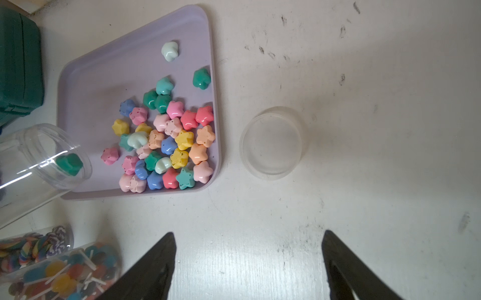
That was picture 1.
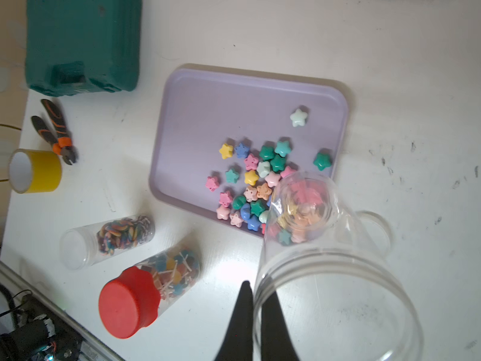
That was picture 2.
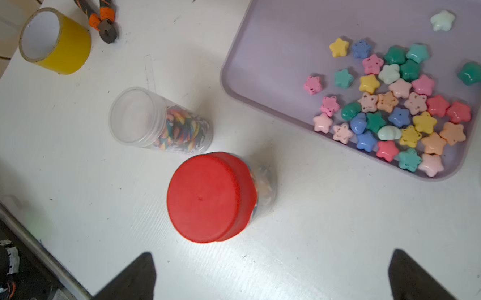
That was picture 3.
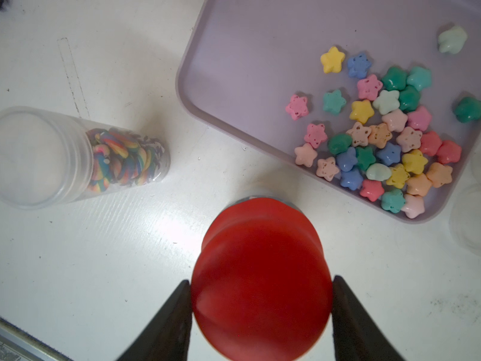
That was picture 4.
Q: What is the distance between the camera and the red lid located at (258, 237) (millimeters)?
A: 89 mm
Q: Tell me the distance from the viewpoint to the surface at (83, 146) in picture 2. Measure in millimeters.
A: 473 mm
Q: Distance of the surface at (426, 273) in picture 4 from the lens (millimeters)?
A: 216 mm
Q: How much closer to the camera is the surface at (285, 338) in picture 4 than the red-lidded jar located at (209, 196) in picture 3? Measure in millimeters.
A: 114 mm
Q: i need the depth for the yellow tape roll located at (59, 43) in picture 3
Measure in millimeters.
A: 410 mm
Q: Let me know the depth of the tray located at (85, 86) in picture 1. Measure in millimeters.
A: 297 mm
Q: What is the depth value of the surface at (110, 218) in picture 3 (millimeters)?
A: 394 mm
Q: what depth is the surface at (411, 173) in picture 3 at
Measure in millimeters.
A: 252 mm
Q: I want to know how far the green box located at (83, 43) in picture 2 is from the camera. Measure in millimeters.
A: 388 mm
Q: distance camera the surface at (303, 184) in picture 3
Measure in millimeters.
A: 301 mm
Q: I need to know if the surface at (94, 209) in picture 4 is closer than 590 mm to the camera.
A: Yes
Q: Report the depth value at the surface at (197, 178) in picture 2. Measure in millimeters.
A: 363 mm
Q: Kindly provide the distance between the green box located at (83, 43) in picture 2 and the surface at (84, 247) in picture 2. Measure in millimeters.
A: 344 mm
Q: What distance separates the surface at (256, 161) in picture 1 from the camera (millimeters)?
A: 189 mm
